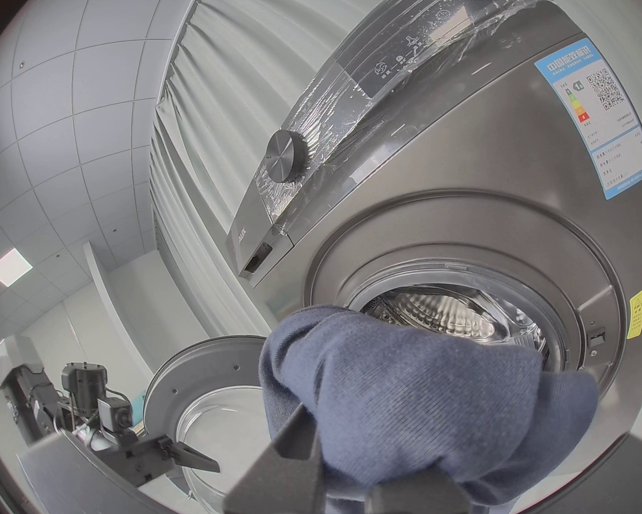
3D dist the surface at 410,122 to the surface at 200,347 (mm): 412
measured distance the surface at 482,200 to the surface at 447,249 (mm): 55
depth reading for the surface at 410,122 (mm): 135
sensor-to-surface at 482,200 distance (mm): 129
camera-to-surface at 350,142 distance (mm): 168
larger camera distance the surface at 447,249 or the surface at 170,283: surface at 170,283
